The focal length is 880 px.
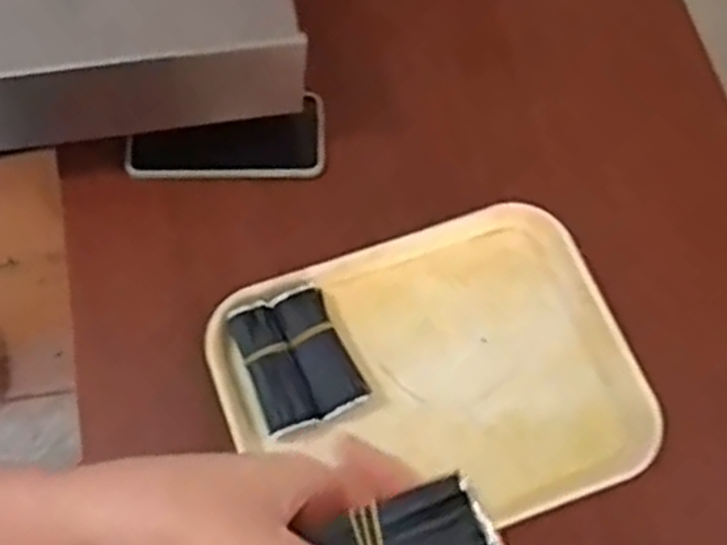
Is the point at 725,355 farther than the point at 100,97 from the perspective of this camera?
Yes

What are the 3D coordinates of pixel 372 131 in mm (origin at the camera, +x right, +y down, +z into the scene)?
(8, -130, 811)

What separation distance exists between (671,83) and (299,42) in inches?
15.05

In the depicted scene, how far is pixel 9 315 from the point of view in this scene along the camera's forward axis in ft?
4.025

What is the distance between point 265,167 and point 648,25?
0.390m

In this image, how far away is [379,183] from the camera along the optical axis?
2.638 feet

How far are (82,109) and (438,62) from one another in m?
0.352

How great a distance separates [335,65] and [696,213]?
0.351 meters

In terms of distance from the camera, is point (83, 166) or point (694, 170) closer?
point (83, 166)

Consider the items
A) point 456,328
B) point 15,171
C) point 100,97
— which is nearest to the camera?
point 100,97

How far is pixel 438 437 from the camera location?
26.45 inches

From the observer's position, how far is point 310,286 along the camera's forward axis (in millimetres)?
684

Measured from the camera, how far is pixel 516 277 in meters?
0.719

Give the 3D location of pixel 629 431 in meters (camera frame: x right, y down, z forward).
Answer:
(0.195, 0.116, 0.668)

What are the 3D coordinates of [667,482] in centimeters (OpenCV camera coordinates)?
(24.0, 16.6, 72.1)

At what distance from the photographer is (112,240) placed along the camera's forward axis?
28.72 inches

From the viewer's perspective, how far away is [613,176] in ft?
2.693

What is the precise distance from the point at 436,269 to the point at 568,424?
0.508ft

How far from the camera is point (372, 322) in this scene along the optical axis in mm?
698

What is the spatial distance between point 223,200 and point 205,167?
1.37 inches

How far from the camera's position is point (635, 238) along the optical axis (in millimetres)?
812

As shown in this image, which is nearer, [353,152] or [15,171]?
[353,152]

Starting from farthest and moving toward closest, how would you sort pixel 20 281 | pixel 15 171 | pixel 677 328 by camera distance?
pixel 20 281, pixel 15 171, pixel 677 328
